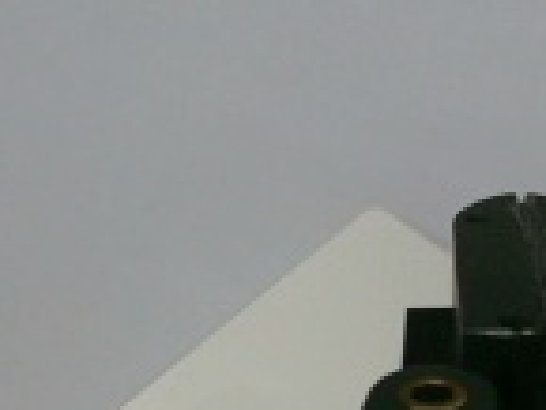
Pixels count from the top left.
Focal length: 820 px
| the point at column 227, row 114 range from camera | 0.272 m |
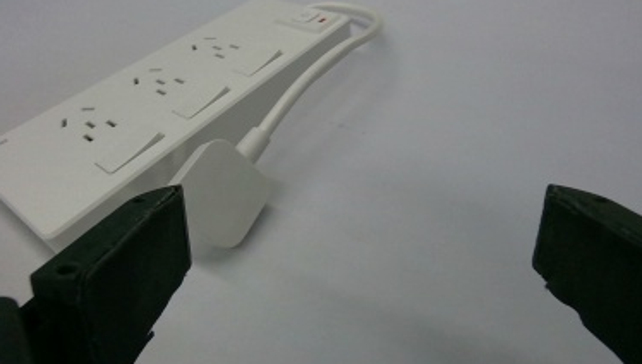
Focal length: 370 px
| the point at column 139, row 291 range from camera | 0.073 m |
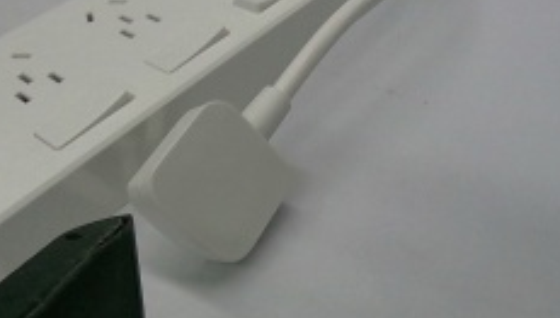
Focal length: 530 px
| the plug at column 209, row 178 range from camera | 0.141 m |
